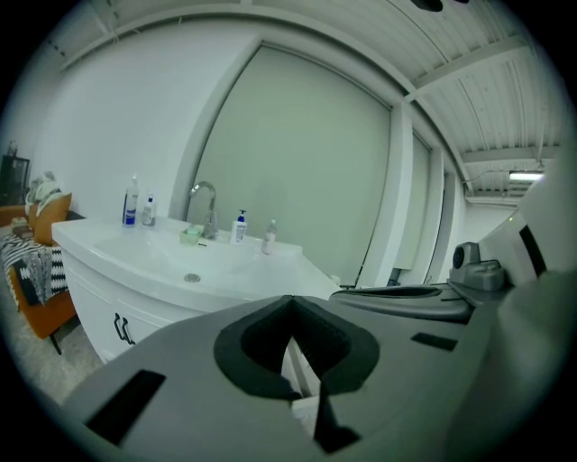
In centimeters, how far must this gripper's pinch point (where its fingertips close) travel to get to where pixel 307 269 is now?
45.1

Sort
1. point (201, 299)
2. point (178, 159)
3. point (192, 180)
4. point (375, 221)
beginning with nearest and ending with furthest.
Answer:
point (201, 299)
point (178, 159)
point (192, 180)
point (375, 221)

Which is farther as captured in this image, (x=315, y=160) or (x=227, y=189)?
(x=315, y=160)

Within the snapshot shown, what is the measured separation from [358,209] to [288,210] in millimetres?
625

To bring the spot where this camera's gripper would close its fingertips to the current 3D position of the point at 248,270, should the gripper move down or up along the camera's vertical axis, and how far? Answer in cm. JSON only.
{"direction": "down", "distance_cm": 12.2}

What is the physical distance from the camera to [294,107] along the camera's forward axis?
32.26 inches

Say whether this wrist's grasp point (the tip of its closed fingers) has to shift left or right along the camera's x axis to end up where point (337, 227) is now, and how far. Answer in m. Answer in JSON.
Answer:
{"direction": "right", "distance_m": 0.377}

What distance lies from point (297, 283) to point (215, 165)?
2.740ft

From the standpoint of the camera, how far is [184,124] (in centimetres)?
51.8

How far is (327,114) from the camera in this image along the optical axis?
0.89 metres

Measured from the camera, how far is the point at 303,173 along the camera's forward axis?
0.92 m

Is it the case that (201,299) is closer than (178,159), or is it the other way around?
(201,299)

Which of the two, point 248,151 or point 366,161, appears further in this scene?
point 366,161

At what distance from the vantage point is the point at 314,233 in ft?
3.33

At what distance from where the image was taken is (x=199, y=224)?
0.78 meters

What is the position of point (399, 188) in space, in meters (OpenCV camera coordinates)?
(0.983, -0.370, 0.997)

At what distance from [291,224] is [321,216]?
0.793 ft

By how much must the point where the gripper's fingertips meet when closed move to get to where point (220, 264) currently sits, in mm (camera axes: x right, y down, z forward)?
(-313, 103, 437)

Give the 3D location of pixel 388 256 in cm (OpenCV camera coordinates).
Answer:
(88.3, 24.8, 106.0)

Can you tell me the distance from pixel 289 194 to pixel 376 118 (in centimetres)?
127.7

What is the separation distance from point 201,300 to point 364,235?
1.29 metres

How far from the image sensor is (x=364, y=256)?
1.21 m

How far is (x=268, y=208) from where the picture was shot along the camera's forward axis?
2.929 ft

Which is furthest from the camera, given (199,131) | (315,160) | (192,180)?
(315,160)

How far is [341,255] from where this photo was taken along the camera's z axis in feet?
3.68

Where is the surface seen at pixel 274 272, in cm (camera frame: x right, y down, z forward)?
(-6.0, 16.4, 50.4)

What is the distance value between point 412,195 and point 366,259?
1.01 meters
